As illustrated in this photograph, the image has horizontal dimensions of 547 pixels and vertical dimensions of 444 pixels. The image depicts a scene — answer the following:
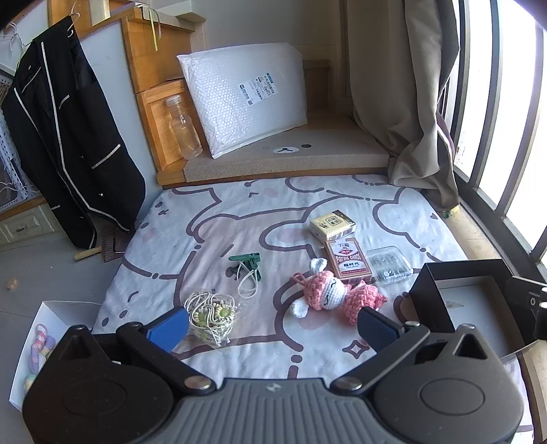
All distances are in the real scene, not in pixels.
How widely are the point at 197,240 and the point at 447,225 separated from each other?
2.065 feet

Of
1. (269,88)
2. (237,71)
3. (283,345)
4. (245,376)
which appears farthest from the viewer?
(269,88)

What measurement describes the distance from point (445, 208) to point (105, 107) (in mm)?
947

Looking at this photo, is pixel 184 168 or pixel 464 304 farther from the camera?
pixel 184 168

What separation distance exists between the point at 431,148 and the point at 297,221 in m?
0.388

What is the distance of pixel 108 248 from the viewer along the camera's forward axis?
734 millimetres

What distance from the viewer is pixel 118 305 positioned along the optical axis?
1.291 ft

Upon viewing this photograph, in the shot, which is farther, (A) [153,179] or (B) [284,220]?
(A) [153,179]

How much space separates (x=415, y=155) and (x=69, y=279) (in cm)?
113.4

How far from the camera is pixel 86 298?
0.611 m

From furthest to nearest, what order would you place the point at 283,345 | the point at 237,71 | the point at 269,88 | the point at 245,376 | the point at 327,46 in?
the point at 327,46, the point at 269,88, the point at 237,71, the point at 283,345, the point at 245,376

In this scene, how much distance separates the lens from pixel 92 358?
6.0cm

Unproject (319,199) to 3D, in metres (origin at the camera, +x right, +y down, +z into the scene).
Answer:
(0.108, -0.113, 0.572)

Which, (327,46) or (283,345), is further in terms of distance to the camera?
(327,46)

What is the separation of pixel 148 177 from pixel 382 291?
64.4 cm

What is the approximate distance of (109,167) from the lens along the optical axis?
21.21 inches

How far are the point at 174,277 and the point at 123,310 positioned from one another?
11.4cm

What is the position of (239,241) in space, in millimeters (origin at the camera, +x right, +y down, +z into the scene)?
(-63, -15, 485)

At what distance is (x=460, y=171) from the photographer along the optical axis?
56.5 cm

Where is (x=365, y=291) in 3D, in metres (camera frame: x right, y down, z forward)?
(0.124, 0.056, 0.323)

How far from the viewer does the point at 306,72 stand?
838 mm

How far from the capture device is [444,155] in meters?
0.510

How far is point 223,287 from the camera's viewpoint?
406 mm
